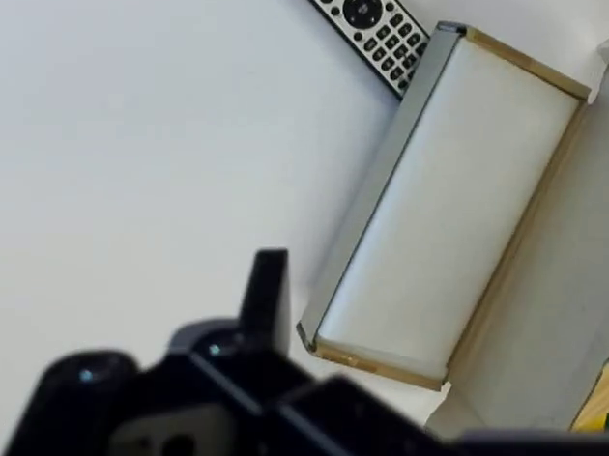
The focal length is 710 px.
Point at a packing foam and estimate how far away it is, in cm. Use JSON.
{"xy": [451, 209], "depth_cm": 53.6}
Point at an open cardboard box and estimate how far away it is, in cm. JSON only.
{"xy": [591, 232], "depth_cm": 49.9}
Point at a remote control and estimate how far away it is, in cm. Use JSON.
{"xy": [350, 0], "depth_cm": 53.8}
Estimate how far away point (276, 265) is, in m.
0.147
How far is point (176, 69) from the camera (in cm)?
55.4
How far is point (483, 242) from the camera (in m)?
0.550
